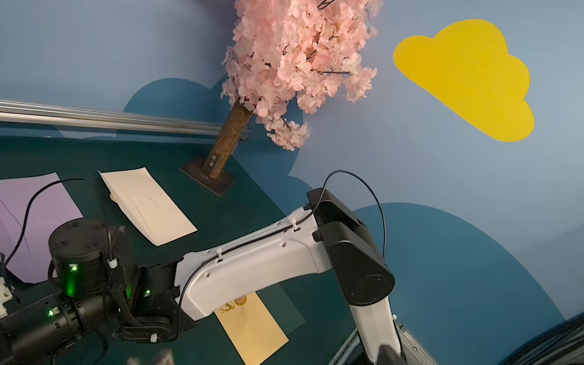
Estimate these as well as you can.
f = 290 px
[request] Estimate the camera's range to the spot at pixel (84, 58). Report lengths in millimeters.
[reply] Approximately 587 mm
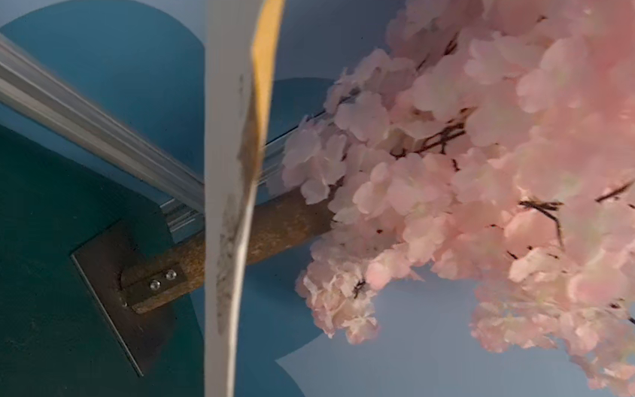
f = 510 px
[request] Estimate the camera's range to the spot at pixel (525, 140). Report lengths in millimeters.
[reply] Approximately 365 mm
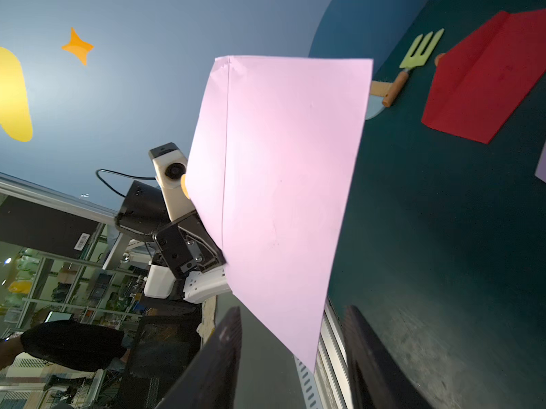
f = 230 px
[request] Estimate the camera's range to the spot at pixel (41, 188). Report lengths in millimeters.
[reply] Approximately 646 mm
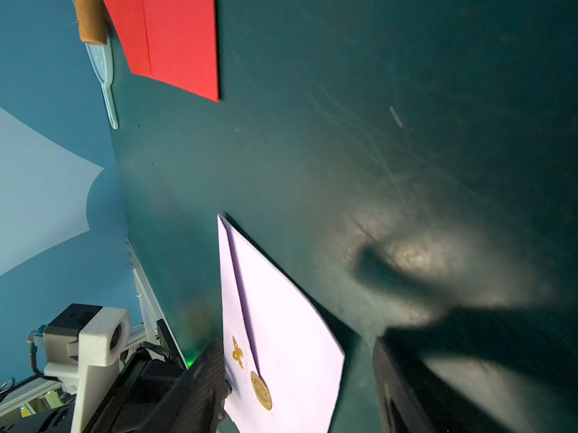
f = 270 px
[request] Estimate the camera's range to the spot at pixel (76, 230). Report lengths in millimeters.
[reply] Approximately 521 mm
